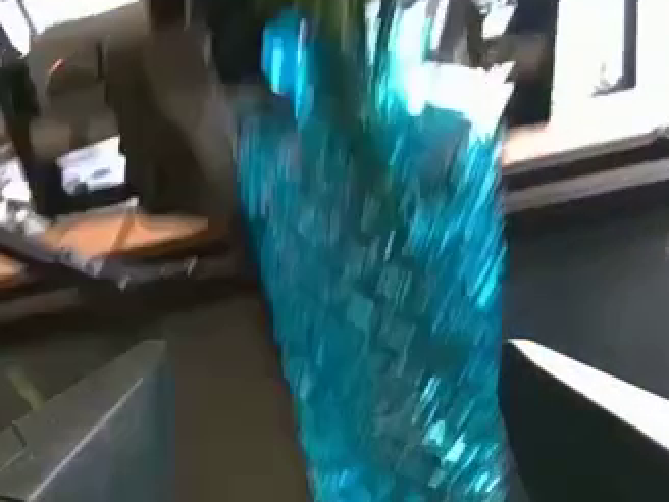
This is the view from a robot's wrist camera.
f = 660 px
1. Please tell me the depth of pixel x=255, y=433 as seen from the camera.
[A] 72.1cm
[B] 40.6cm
B
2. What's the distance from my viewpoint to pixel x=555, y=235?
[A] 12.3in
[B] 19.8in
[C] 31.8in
B
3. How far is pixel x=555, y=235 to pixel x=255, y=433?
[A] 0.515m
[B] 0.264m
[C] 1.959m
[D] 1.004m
B
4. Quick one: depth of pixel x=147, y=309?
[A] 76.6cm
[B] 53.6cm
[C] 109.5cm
B
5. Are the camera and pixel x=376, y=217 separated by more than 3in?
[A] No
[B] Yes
B
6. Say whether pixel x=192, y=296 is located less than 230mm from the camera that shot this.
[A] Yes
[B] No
B
